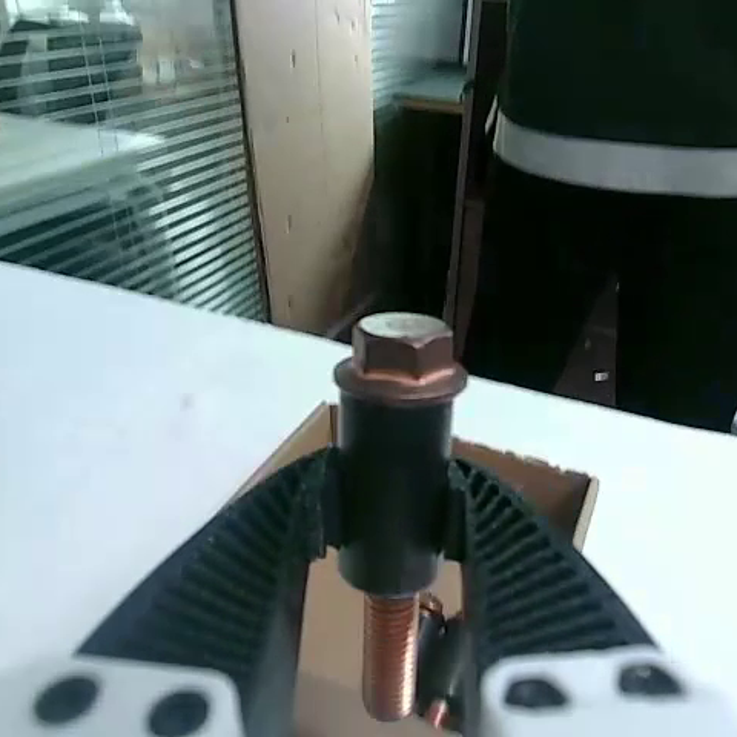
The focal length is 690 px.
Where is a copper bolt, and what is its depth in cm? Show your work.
Position in the image: (389, 618)
Endpoints: (364, 657), (415, 659)
Apparent span = sqrt((415 - 364)**2 + (659 - 657)**2) = 51 px
True span ~ 1.1 cm
Distance from the camera = focal length * true span / apparent span = 690 * 1.1 / 51 = 14.9 cm
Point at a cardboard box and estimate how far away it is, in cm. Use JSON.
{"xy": [327, 697], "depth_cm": 26.2}
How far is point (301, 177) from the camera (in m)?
1.721
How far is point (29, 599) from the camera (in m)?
0.329
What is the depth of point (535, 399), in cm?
54.3
